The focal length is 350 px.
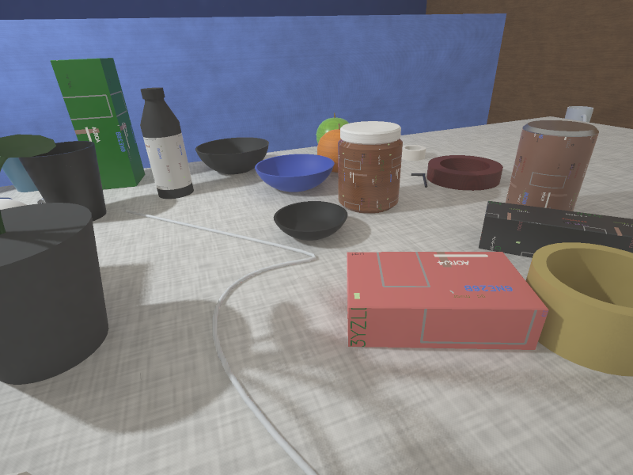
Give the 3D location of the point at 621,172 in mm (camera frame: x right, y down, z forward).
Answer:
(502, -107, 581)

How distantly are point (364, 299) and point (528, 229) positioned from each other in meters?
0.209

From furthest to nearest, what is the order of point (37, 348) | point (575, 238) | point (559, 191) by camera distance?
point (559, 191), point (575, 238), point (37, 348)

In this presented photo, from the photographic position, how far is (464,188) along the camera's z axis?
1.754 ft

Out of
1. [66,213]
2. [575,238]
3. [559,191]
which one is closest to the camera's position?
[66,213]

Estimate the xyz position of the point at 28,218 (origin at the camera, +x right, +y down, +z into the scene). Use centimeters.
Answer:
(-20.6, -1.3, 25.3)

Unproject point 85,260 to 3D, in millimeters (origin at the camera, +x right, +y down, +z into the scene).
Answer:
(-158, 15, 241)

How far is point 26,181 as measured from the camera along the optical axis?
0.596 meters

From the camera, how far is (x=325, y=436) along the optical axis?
0.203m

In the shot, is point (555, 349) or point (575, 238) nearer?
point (555, 349)

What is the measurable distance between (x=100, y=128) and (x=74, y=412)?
478mm

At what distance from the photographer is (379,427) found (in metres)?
0.207

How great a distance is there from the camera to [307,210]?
45.6 centimetres

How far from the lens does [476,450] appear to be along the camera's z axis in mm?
193

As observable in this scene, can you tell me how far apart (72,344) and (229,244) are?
0.191 m

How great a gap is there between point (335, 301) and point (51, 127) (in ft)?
2.880

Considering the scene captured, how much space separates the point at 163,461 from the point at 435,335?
0.187m

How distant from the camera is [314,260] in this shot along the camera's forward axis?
0.373 metres

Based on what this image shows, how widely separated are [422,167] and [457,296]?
1.441 feet

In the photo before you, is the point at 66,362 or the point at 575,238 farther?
the point at 575,238

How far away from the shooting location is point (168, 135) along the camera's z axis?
51.1 cm

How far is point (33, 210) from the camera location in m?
0.266

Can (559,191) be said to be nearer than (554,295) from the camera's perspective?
No
